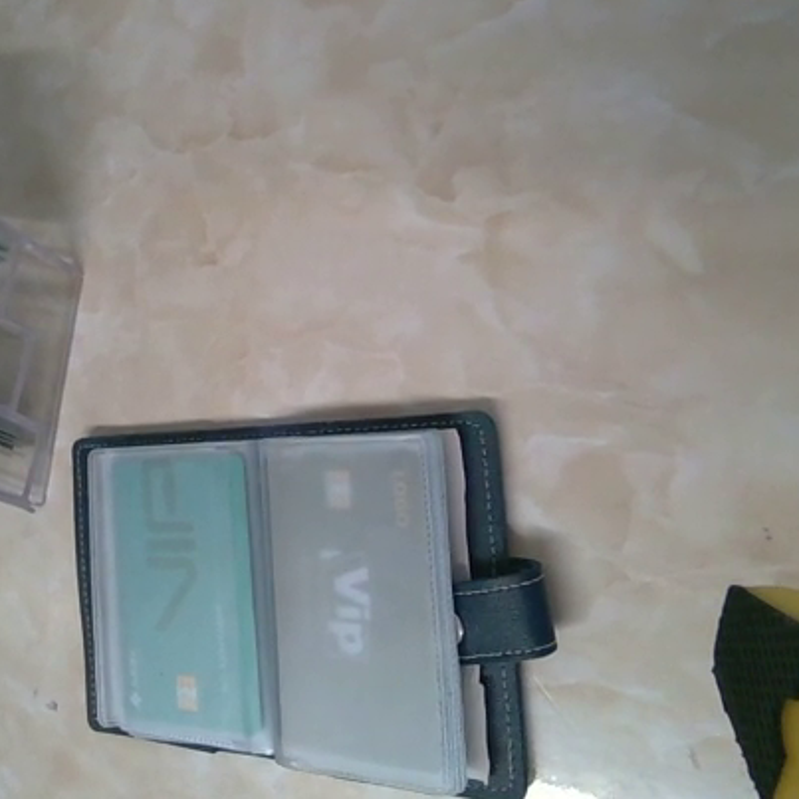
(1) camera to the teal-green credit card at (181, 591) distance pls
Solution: 25.2 cm.
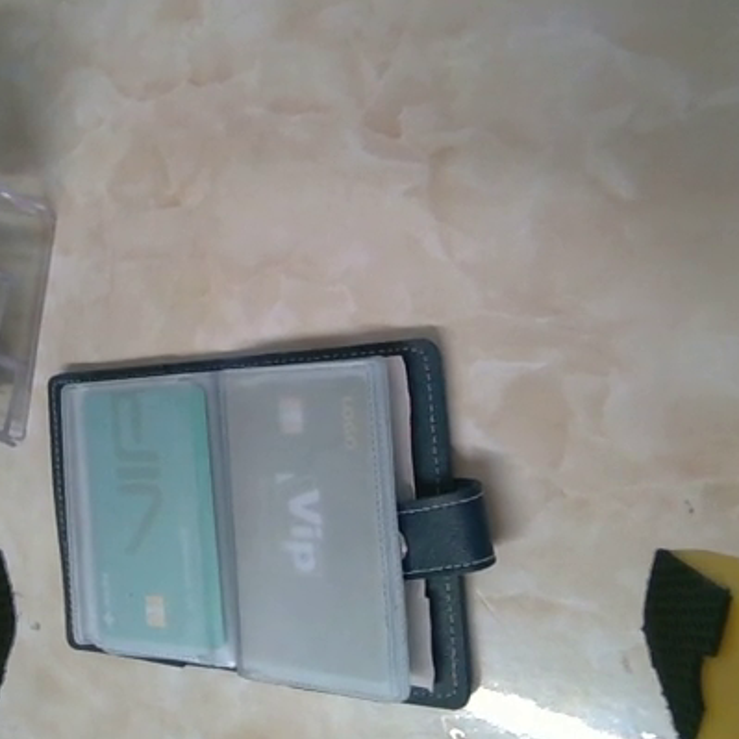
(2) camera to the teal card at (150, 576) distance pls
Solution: 24.8 cm.
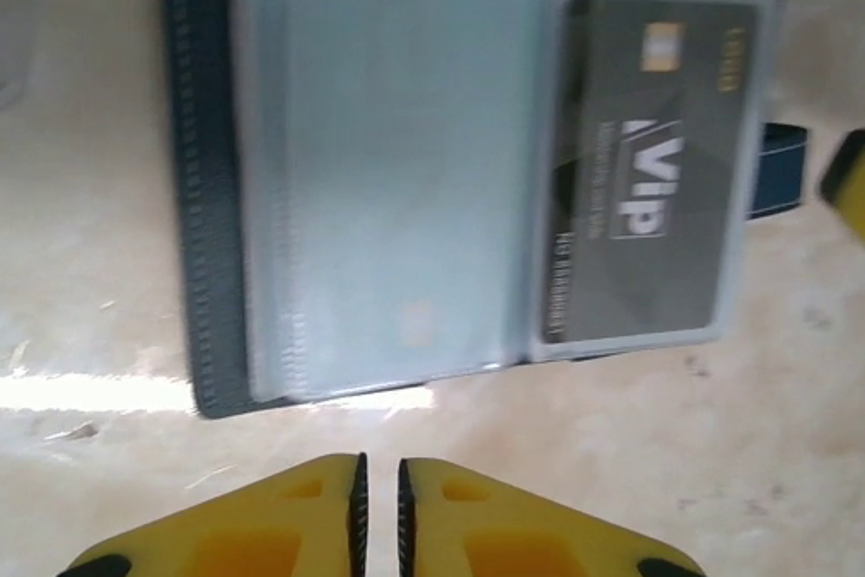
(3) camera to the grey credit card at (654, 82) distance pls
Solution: 16.2 cm.
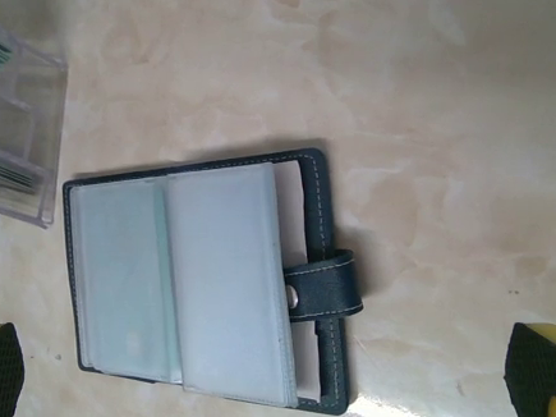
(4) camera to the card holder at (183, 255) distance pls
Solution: 22.6 cm.
